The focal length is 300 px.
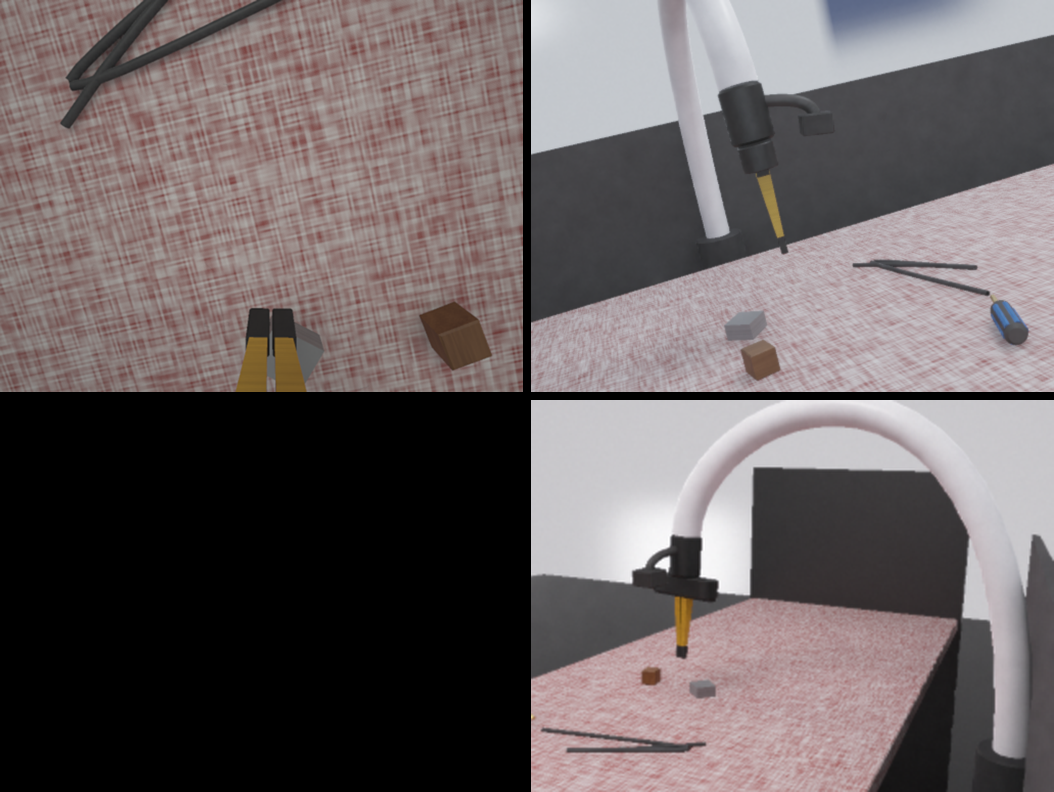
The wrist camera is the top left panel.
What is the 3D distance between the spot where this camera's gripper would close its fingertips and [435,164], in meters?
0.149

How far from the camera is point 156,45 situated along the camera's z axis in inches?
7.52

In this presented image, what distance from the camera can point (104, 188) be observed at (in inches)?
7.95

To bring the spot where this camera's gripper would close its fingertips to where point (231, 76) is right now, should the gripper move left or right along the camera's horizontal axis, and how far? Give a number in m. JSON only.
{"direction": "left", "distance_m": 0.024}

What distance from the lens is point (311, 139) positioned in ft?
0.640

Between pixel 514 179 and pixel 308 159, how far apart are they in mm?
136

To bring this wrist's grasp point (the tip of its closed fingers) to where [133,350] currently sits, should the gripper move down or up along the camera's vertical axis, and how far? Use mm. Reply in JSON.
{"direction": "down", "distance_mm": 61}

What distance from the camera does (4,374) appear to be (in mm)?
219

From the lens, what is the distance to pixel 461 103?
0.190m

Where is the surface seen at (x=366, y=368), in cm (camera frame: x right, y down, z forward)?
(7.5, 12.3, 21.2)

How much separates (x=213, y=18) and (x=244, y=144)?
0.267 feet

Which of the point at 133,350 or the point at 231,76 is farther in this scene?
the point at 133,350

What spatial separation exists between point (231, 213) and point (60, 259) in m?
0.124

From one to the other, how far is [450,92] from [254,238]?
15.8 centimetres

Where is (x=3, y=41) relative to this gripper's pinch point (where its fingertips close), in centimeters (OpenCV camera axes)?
(-17.1, -15.1, 6.7)

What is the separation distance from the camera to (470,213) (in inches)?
7.79

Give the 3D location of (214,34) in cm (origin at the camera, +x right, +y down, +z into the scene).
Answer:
(-3.0, -10.3, 18.9)

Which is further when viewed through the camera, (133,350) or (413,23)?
(133,350)

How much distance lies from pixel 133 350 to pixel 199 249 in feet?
0.295

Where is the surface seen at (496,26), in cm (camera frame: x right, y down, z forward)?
(14.6, -10.6, 18.5)

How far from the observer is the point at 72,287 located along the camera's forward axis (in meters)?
0.210

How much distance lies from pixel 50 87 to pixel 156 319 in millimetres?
173

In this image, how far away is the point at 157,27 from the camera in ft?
0.622

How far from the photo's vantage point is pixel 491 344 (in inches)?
8.17
